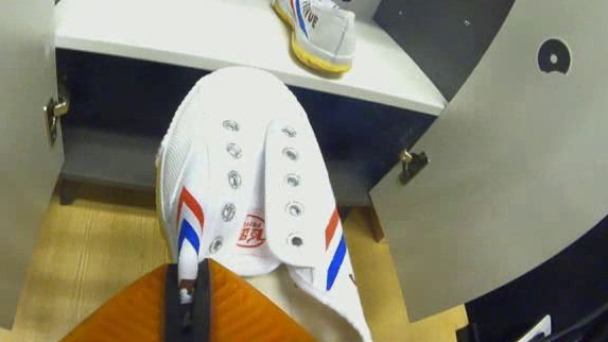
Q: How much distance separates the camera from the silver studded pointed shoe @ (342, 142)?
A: not visible
Q: white shoe visible?
A: yes
